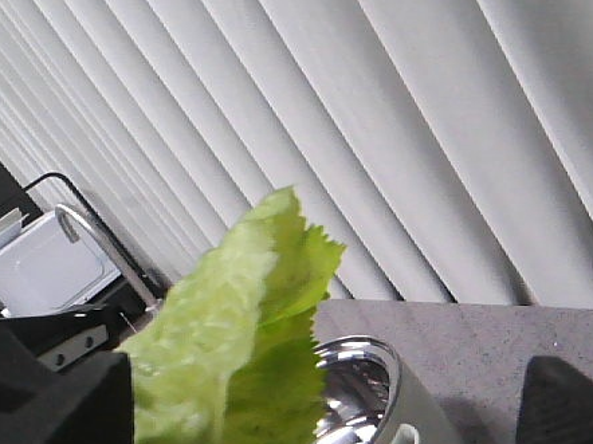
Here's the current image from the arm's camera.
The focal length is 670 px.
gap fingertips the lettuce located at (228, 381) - 3.0 centimetres
